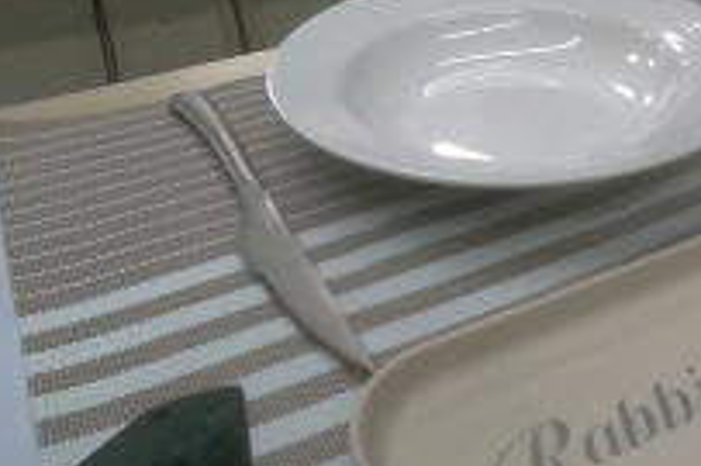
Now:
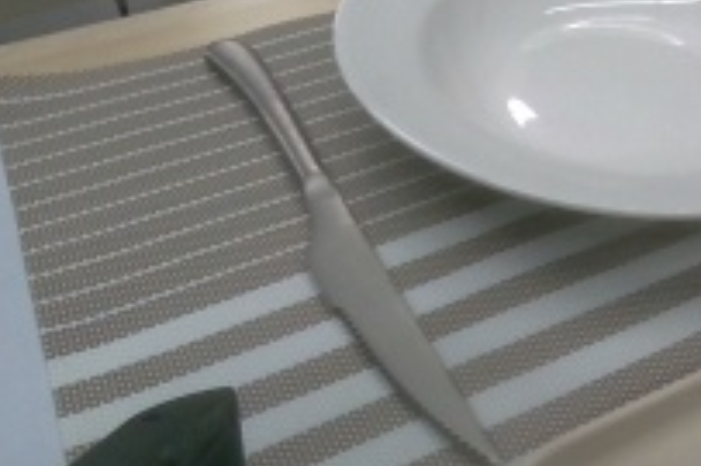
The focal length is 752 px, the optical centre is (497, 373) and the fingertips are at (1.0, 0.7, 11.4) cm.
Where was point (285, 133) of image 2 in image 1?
[229, 154]
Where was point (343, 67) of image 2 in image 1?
[272, 95]
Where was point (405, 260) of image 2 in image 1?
[320, 243]
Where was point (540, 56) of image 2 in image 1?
[439, 95]
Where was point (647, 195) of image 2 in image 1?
[519, 173]
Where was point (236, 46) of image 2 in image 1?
[195, 95]
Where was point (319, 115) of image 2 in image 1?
[260, 144]
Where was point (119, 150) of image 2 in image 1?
[91, 172]
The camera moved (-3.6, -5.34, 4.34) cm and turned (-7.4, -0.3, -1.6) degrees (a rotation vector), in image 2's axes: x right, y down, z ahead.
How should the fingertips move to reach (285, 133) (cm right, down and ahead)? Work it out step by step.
In image 1: (229, 154)
Lens distortion: small
Without the rotation = (229, 154) rotated by (7.4, 0.3, 1.6) degrees = (228, 37)
Shift in y = 37 − 133 = -96 px
Pixels from centre = 37 − 373 = -336 px
Depth = (focal length × move down − pixels from centre × move ahead) / shift = (752 × (-5.34) − (-336) × 4.34) / (-96) = (-4015.68 − (-1458.24)) / (-96) = -2557.44 / (-96) = 26.6 cm
Right of the camera = (x − centre x) × depth / focal length = (285 − 497) × 26.6 / 752 = -7.5 cm
Down from the camera = (y − centre y) × depth / focal length = (133 − 373) × 26.6 / 752 = -8.5 cm
From the fingertips = (right, down, depth) − fingertips = (-7.5, -8.5, 26.6) − (1.0, 0.7, 11.4) = (-8.5, -9.2, 15.2) cm
Is that point where the fingertips would close? no
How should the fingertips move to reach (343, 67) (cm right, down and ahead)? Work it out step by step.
In image 1: (272, 95)
Lens distortion: small
Without the rotation = (272, 95) rotated by (7.4, 0.3, 1.6) degrees = (273, -28)
Shift in y = -28 − 67 = -95 px
Pixels from centre = -28 − 373 = -401 px
Depth = (focal length × move down − pixels from centre × move ahead) / shift = (752 × (-5.34) − (-401) × 4.34) / (-95) = (-4015.68 − (-1740.34)) / (-95) = -2275.34 / (-95) = 24.0 cm
Right of the camera = (x − centre x) × depth / focal length = (343 − 497) × 24.0 / 752 = -4.9 cm
Down from the camera = (y − centre y) × depth / focal length = (67 − 373) × 24.0 / 752 = -9.8 cm
From the fingertips = (right, down, depth) − fingertips = (-4.9, -9.8, 24.0) − (1.0, 0.7, 11.4) = (-5.9, -10.5, 12.6) cm
Is that point where the fingertips would close? no
